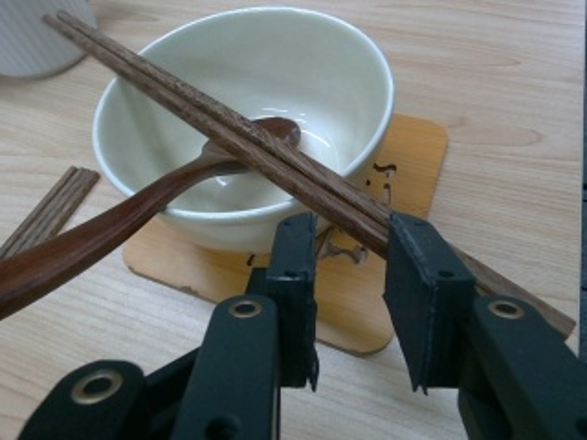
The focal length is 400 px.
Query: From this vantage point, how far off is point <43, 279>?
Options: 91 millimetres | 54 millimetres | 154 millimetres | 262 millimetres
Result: 91 millimetres
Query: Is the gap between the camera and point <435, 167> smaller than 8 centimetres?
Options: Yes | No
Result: No
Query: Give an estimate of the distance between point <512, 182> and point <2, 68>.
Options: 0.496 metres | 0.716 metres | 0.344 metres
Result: 0.344 metres
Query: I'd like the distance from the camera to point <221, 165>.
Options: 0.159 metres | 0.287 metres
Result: 0.159 metres
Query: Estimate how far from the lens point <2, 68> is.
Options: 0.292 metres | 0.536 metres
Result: 0.292 metres
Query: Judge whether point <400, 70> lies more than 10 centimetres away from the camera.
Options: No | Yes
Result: Yes
